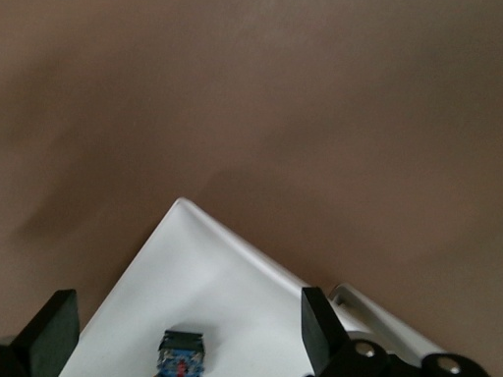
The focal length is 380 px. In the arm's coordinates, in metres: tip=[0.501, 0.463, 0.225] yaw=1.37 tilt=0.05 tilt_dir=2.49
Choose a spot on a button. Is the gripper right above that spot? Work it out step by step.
Button: at (182, 358)
Where the gripper would land: (196, 200)
Error right in the picture ≈ -0.016 m
Error up in the picture ≈ -0.142 m
Picture right, in the arm's axes = (cos(yaw), sin(yaw)) = (cos(1.37), sin(1.37)) = (0.199, 0.980)
Picture up, in the arm's axes = (-sin(yaw), cos(yaw)) = (-0.980, 0.199)
Move = error right · picture right + error up · picture up = -0.016 · (0.199, 0.980) + (-0.142) · (-0.980, 0.199) = (0.136, -0.044) m
Target = tip + move = (0.501, 0.463) + (0.136, -0.044) = (0.637, 0.419) m
Distance to move = √(0.136² + (-0.044)²) = 0.143 m
Lined up (within 0.02 m)? 0.143 ≥ 0.02, so no
